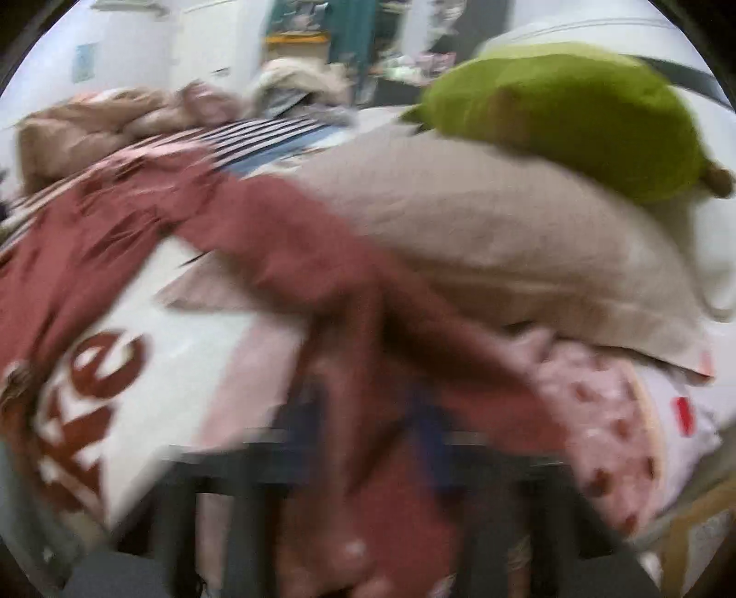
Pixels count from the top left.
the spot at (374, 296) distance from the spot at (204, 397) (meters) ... 0.096
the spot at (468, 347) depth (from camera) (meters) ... 0.119
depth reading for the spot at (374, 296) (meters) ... 0.122
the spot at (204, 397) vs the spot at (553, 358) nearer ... spot at (204, 397)
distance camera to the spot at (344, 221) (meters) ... 0.145
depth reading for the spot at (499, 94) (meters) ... 0.162
